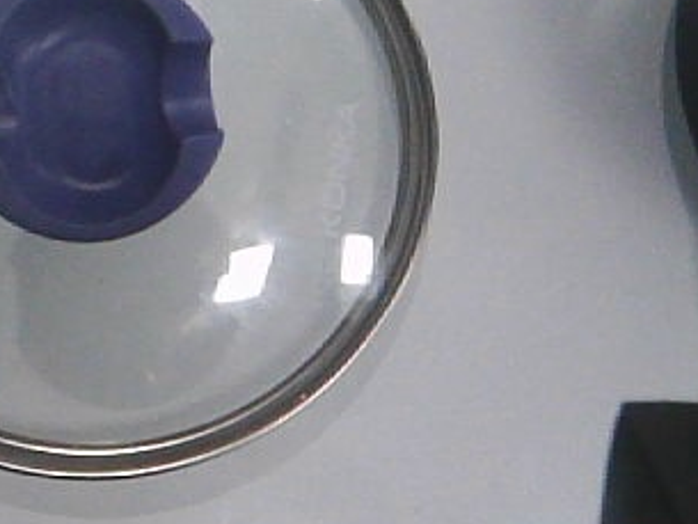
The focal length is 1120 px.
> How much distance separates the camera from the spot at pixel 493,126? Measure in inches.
approximately 12.1 in
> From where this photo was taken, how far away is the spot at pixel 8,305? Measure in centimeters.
approximately 28.5 cm
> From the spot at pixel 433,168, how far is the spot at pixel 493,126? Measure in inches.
approximately 0.9 in
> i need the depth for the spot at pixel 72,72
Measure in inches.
approximately 9.6 in
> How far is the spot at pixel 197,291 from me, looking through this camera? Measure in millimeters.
approximately 293 mm
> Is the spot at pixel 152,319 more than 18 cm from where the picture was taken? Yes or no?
yes
